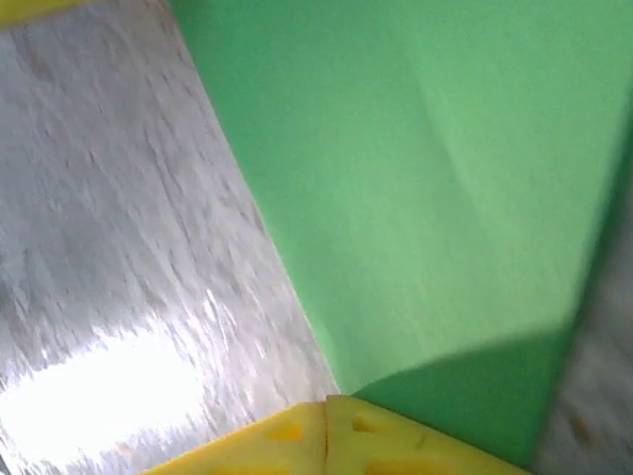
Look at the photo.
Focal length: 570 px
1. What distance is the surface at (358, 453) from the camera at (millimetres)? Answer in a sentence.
Along the camera's viewing axis, the surface at (358, 453) is 73 millimetres out.
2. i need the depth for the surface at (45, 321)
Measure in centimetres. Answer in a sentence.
In this image, the depth of the surface at (45, 321) is roughly 18.0 centimetres.
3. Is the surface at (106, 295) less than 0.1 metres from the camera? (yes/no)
no
